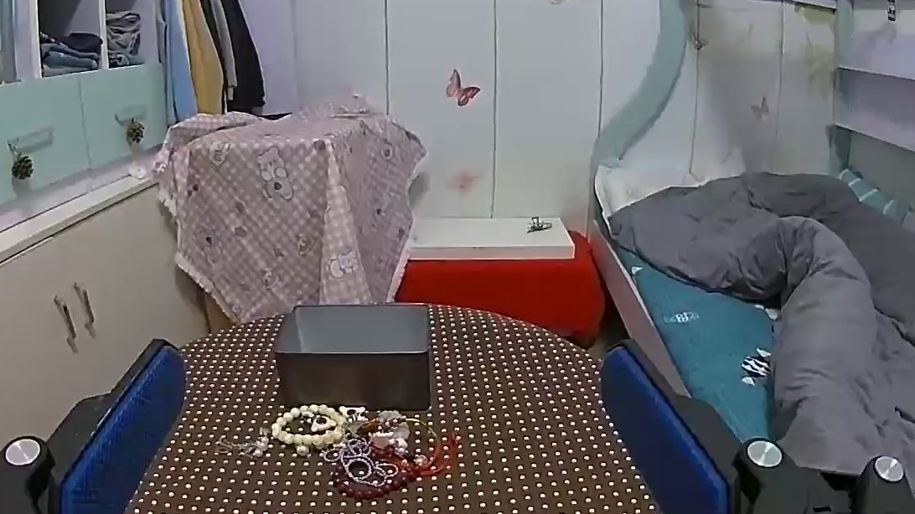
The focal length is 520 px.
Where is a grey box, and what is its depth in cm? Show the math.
Pixel: (338, 356)
Edges: (277, 359), (429, 357)
Size in the image = sqrt((429 - 277)^2 + (359 - 357)^2) = 152 px
Actual size: about 13.8 cm
Depth = focal length * actual size / size in the image = 520 * 13.8 / 152 = 47.2 cm
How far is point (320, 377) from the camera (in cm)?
45.4
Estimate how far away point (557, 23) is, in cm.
171.5
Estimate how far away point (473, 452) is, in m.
0.401
